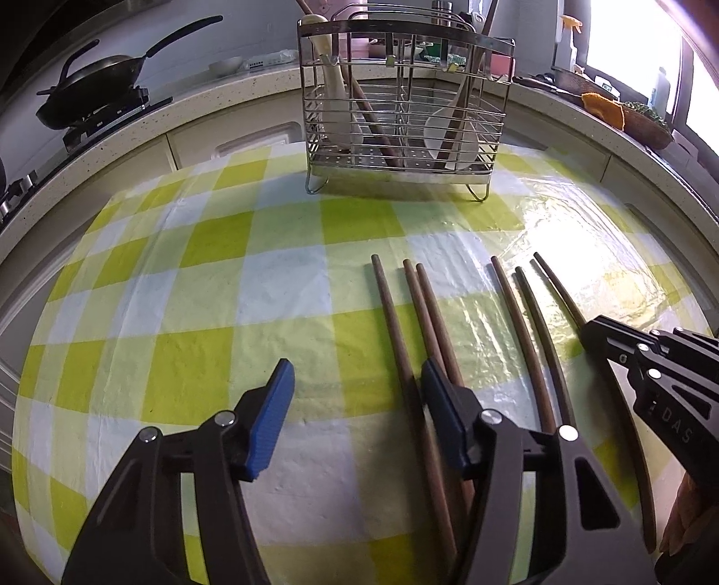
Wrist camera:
closer to camera (point column 490, row 339 vs the green-and-white checked tablecloth at column 202, row 288): Point column 490, row 339
speckled counter (x, y): column 216, row 97
